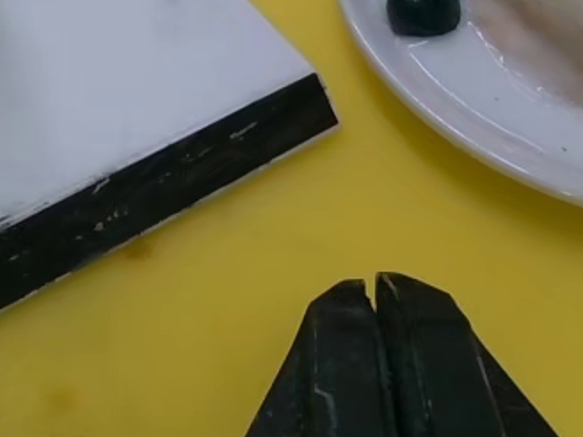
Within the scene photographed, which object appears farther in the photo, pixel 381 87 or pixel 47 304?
pixel 381 87

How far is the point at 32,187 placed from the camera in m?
0.114

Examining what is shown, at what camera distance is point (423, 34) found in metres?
0.132

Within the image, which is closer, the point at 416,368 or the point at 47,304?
the point at 416,368

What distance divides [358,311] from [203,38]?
76 mm

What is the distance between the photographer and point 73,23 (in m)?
0.136

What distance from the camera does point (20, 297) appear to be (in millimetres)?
110

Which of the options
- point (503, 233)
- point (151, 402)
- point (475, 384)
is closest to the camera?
point (475, 384)

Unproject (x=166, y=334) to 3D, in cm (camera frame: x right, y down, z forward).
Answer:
(-2.0, 1.8, 10.9)

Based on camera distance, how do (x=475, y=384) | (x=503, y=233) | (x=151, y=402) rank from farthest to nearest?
(x=503, y=233) > (x=151, y=402) > (x=475, y=384)

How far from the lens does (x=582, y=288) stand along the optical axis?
11.8 cm

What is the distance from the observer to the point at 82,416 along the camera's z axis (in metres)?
0.101

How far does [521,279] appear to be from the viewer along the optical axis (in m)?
0.119

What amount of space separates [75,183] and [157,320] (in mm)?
27

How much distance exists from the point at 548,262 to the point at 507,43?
0.136ft

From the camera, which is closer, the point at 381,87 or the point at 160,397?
the point at 160,397

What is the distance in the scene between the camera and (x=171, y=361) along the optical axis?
0.350ft

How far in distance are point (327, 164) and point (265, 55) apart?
2.5 cm

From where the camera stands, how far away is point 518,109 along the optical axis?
12.3 centimetres

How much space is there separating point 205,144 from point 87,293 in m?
0.032

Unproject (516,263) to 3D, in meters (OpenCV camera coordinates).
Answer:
(0.040, 0.008, 0.120)

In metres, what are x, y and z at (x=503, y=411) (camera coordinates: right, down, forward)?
(0.021, 0.019, 0.068)
